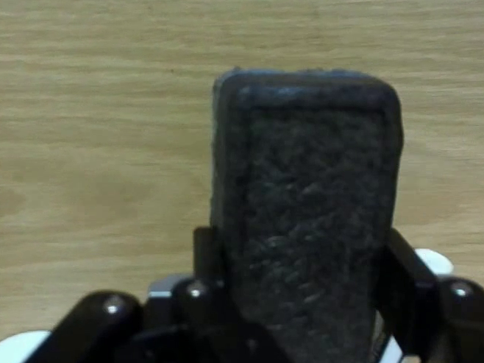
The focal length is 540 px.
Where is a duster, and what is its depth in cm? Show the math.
Position in the image: (312, 214)
Opposite edges: (211, 222), (391, 225)
Apparent span = √((391 − 211)² + (225 − 222)²) = 180 px
Real span ≈ 5.1 cm
Depth = focal length × real span ÷ apparent span = 540 × 5.1 ÷ 180 = 15.3 cm
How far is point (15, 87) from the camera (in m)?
0.241
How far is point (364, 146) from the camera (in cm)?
14.4
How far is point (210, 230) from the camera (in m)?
0.159
